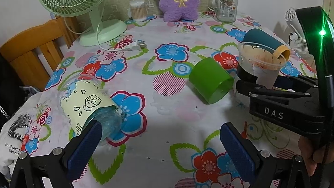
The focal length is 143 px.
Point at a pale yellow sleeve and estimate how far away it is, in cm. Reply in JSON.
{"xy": [89, 104], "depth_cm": 14.0}
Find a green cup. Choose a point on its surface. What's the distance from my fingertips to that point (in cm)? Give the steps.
Where the fingertips would meet: at (159, 118), depth: about 13.1 cm
Green cup: at (210, 80), depth: about 17.5 cm
Forward = object depth - fingertip depth = 17.5 - 13.1 = 4.4 cm
Right of the fingertips: about 6.6 cm
Down from the fingertips: about -3.5 cm
Total distance = sqrt(forward^2 + right^2 + down^2) = sqrt(4.4^2 + 6.6^2 + (-3.5)^2) = 8.7 cm
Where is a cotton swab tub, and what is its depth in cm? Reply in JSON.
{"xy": [138, 10], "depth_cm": 45.3}
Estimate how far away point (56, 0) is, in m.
0.24
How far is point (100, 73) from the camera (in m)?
0.28
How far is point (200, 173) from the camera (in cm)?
13.0
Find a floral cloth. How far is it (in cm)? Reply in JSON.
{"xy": [163, 150], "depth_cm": 15.7}
